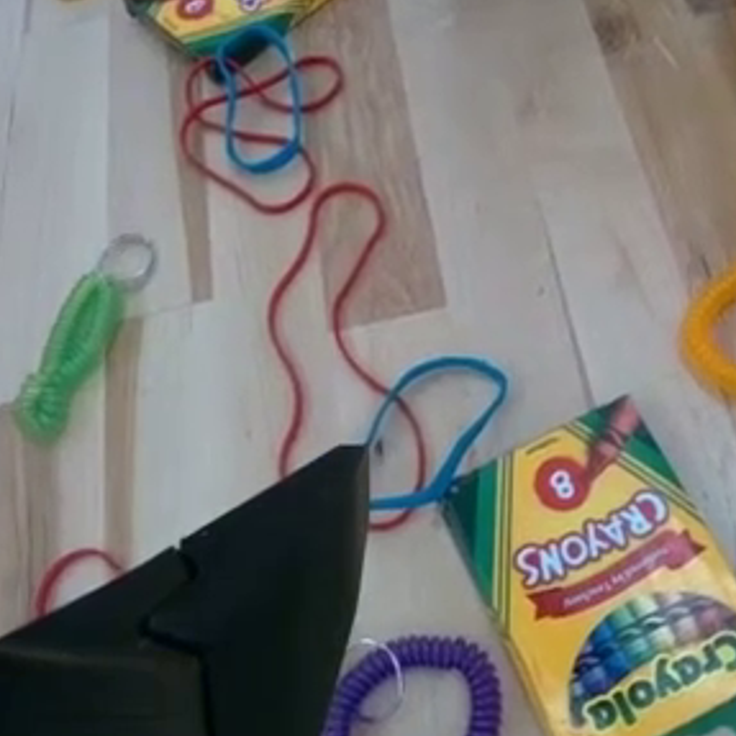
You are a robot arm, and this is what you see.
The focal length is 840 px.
**Which way, right or left, is the wrong direction to pan the camera to centre the yellow-and-green crayon box seen at (639, 639)?**
left

**If the robot grabbed at the view's centre and missed the yellow-and-green crayon box seen at (639, 639), which way should the next attempt move, left or right?**
right

